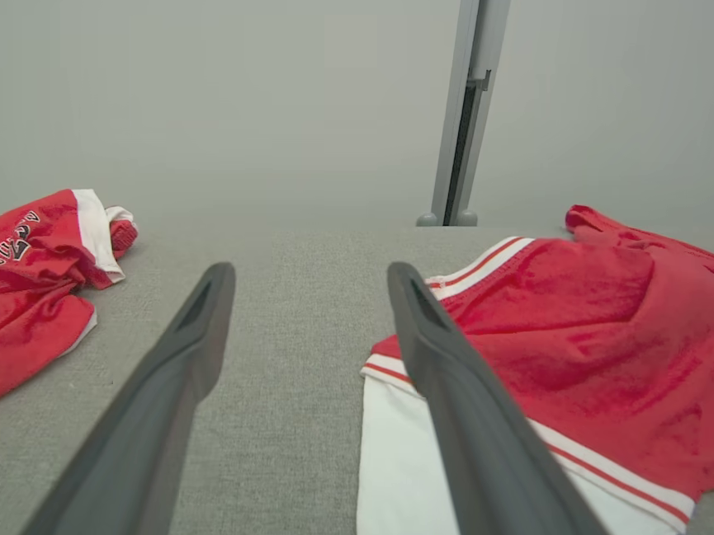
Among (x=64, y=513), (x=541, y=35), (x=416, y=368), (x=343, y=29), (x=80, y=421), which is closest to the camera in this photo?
(x=64, y=513)

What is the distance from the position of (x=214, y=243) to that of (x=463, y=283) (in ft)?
0.847

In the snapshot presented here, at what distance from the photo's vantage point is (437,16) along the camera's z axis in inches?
24.49

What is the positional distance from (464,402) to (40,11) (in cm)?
79.3

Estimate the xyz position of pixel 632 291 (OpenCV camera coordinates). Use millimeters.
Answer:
(159, 14, 243)

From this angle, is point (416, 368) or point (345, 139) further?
point (345, 139)

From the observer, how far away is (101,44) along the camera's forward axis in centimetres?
57.0

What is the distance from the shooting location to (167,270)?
1.181ft

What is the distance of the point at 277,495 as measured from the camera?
0.193 metres

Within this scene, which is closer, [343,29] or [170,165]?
[343,29]

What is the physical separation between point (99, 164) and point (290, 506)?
27.57 inches

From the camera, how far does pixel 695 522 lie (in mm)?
196

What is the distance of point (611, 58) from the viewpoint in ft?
2.271

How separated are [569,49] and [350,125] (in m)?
0.387

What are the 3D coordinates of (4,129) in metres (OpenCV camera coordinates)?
(-0.596, -0.234, 0.607)

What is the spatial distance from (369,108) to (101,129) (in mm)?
458

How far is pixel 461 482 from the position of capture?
66mm

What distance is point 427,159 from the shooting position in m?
0.740

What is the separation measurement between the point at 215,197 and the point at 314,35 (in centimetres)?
32.8

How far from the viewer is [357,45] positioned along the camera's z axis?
62.7 centimetres

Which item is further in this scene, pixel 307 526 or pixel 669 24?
pixel 669 24

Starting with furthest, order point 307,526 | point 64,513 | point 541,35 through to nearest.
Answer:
point 541,35 → point 307,526 → point 64,513

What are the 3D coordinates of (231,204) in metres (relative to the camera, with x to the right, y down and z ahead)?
(-0.236, -0.117, 0.735)
